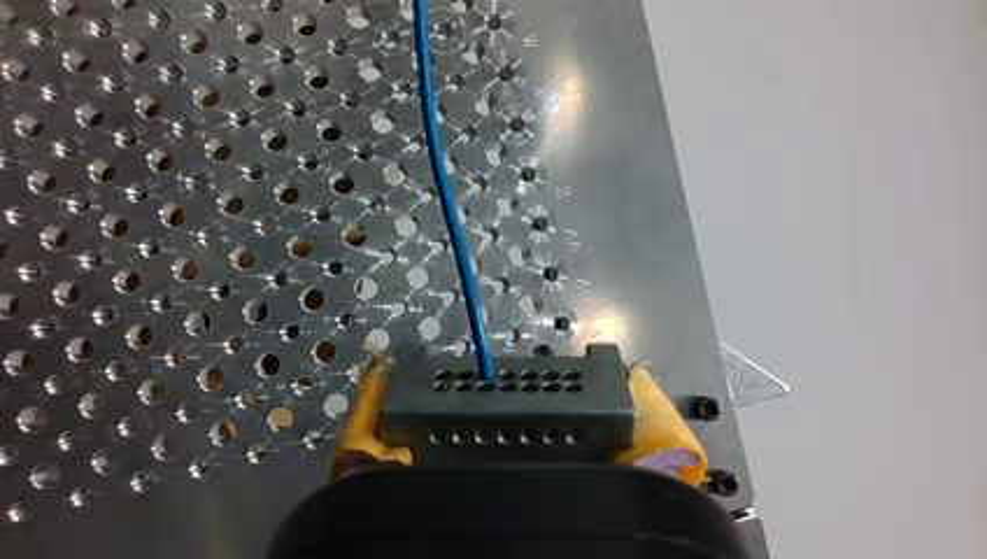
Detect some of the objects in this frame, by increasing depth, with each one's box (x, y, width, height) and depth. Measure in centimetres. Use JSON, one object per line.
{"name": "perforated metal plate", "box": [0, 0, 726, 557], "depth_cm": 25.4}
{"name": "black bolt", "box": [705, 470, 35, 26], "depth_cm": 27.5}
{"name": "black bolt", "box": [687, 396, 35, 26], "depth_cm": 28.0}

